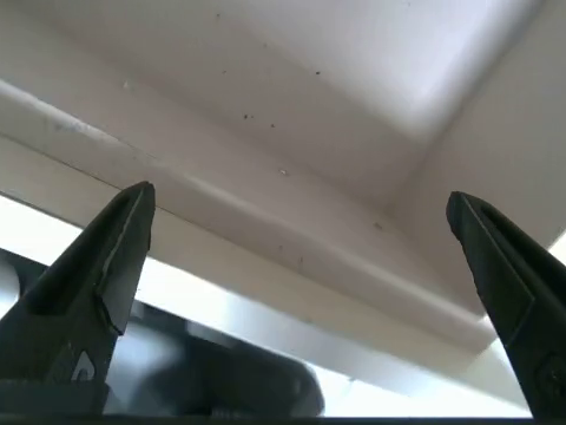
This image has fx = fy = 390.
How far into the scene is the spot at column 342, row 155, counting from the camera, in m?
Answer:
0.292 m.
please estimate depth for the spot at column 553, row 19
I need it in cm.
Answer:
23.3 cm.
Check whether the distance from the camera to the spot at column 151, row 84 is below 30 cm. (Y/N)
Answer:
Y.
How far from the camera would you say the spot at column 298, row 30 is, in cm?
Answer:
25.6 cm.
